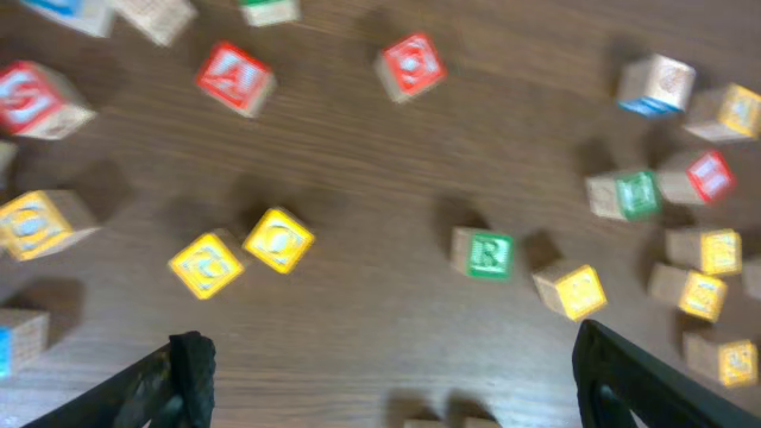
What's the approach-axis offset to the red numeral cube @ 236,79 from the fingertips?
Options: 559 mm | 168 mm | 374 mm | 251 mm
168 mm
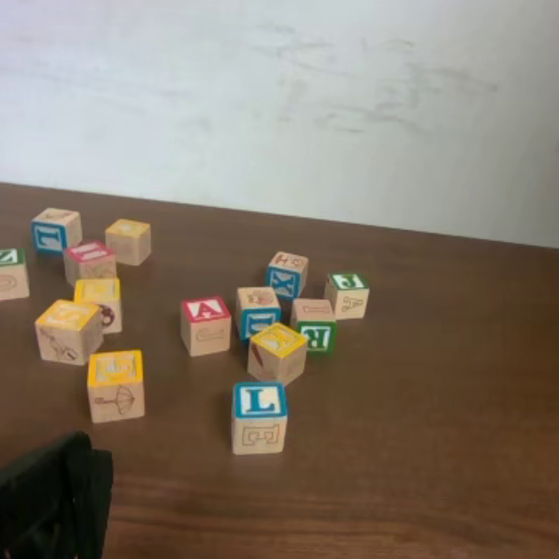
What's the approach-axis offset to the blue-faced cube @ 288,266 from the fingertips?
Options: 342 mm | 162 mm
342 mm
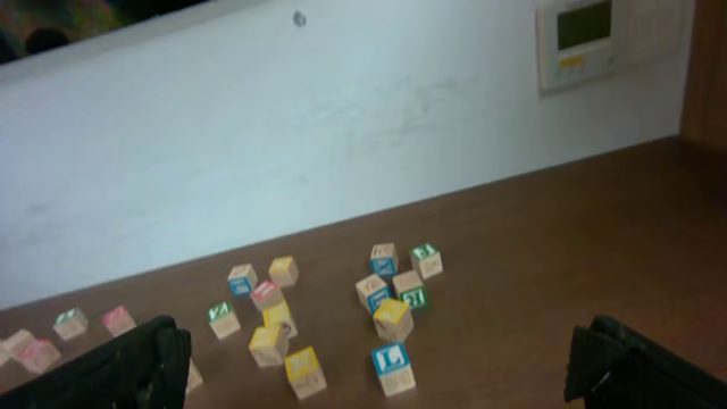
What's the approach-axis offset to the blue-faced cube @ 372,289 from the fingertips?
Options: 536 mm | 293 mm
293 mm
